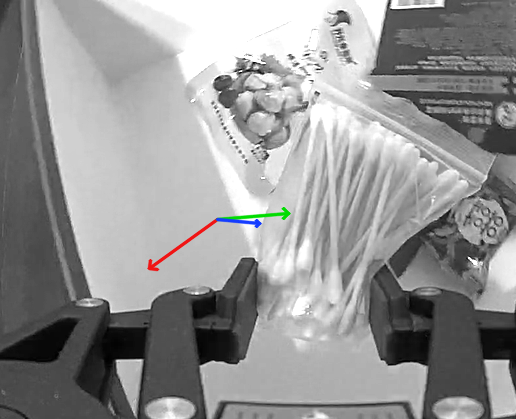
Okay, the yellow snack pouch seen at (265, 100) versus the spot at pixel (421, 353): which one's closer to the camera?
the spot at pixel (421, 353)

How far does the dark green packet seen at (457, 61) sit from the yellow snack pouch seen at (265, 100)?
approx. 0.102 metres

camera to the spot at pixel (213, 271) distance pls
approx. 0.236 metres

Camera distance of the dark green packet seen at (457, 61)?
approx. 0.230 metres

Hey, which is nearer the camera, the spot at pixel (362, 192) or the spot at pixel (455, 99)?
the spot at pixel (362, 192)

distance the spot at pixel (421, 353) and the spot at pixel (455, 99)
approx. 0.167 metres

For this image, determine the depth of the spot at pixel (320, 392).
approx. 0.212 metres

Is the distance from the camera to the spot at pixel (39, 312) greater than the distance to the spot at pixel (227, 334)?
yes

